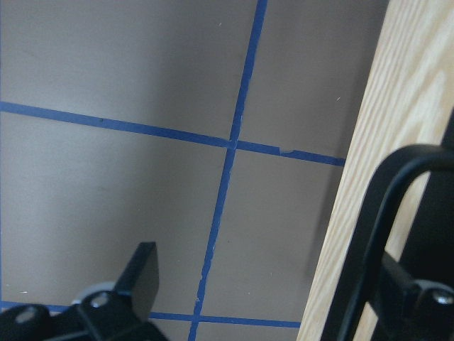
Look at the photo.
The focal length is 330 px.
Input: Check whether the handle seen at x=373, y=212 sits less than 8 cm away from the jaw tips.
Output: Yep.
